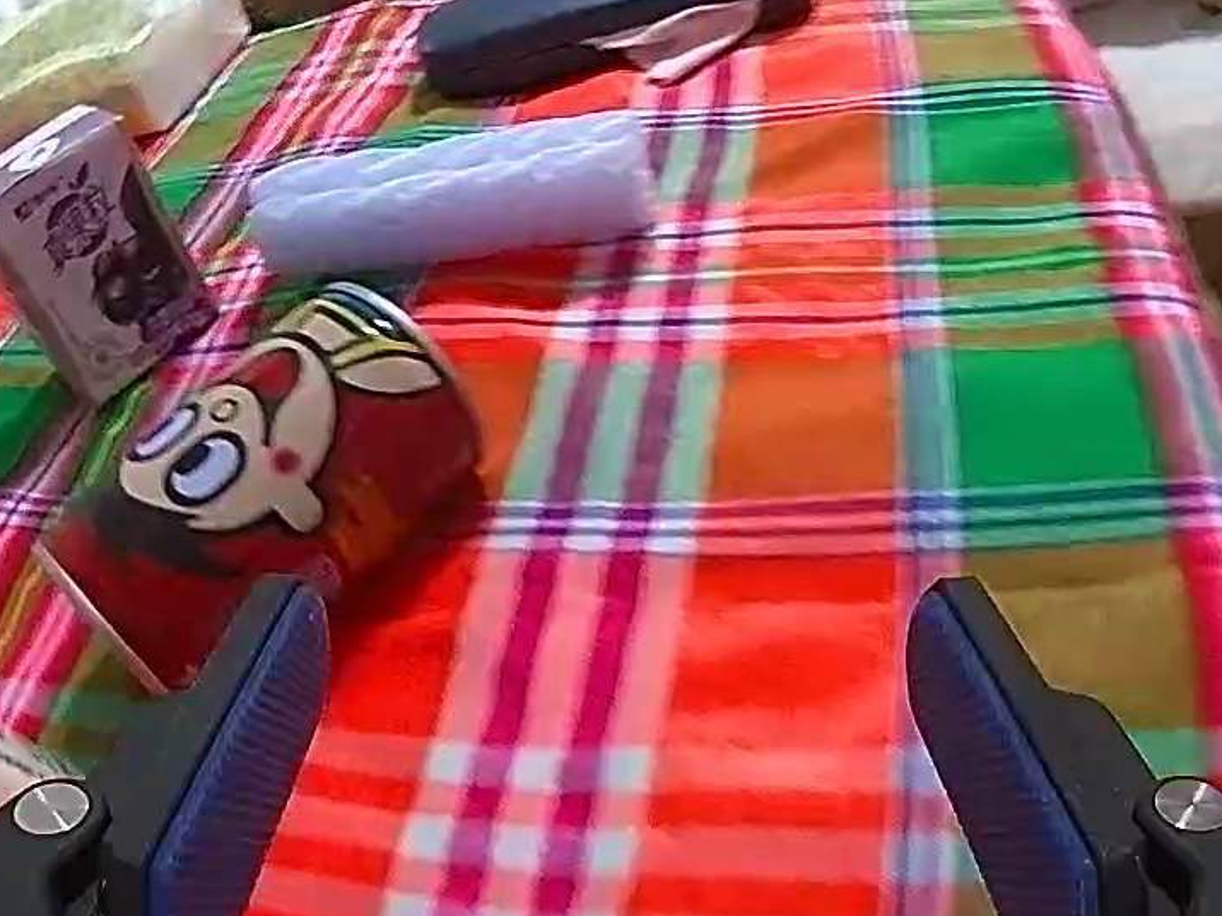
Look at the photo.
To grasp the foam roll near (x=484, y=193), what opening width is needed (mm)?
32 millimeters
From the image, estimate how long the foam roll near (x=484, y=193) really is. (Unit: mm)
108 millimeters
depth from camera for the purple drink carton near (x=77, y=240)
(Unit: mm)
259 millimeters
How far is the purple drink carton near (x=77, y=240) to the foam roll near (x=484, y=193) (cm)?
11.3 centimeters
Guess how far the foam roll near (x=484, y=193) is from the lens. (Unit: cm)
26.7 centimeters
